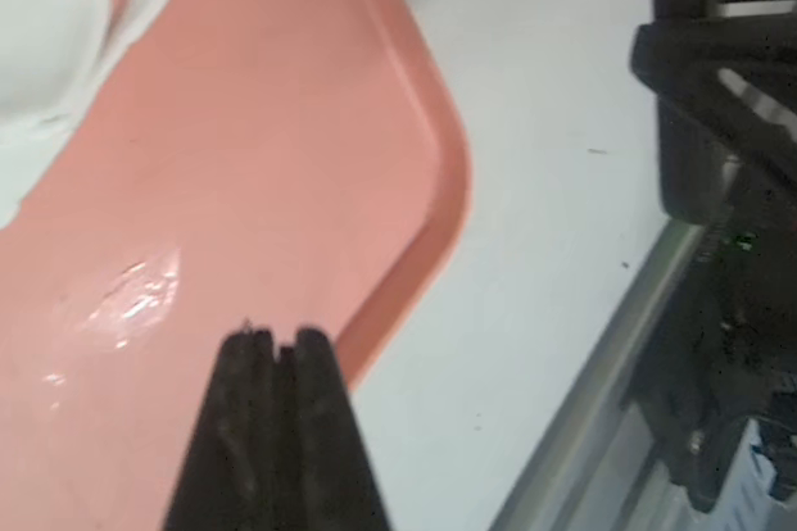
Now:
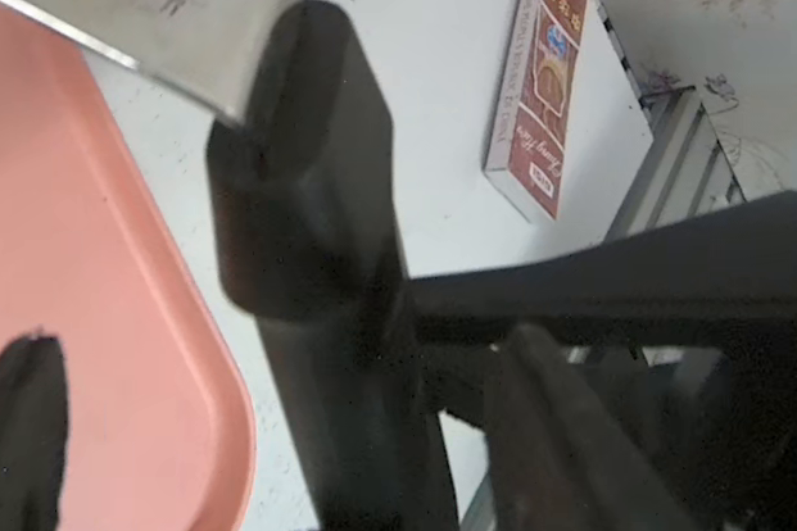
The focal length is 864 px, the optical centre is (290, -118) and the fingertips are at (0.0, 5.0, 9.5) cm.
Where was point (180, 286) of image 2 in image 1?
[406, 31]
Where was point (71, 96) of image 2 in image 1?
out of view
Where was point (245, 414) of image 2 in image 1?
[463, 148]
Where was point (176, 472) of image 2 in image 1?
[405, 184]
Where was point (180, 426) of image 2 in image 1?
[407, 148]
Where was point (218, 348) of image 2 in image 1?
[439, 88]
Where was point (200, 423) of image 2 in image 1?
[424, 149]
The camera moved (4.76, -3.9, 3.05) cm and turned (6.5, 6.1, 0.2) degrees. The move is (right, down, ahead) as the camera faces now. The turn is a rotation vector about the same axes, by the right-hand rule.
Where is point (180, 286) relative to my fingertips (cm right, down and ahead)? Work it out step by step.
In image 1: (406, 31)
Lens distortion: small, but non-square pixels can throw off triangulation
Estimated depth ≈ 29.7 cm
Right of the camera ≈ -3.8 cm
Down from the camera ≈ 13.0 cm
From the fingertips = (right, down, depth) - fingertips = (-3.8, 13.0, 29.7) - (0.0, 5.0, 9.5) = (-3.8, 8.0, 20.2) cm
Is that point where the fingertips would close? no
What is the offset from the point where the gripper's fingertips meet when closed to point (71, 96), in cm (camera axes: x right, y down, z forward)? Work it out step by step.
In image 1: out of view, so can't triangulate
Estimated depth ≈ 29.4 cm
Right of the camera ≈ -7.5 cm
Down from the camera ≈ 6.9 cm
From the fingertips = (right, down, depth) - fingertips = (-7.5, 6.9, 29.4) - (0.0, 5.0, 9.5) = (-7.5, 1.9, 19.9) cm
Is that point where the fingertips would close? no
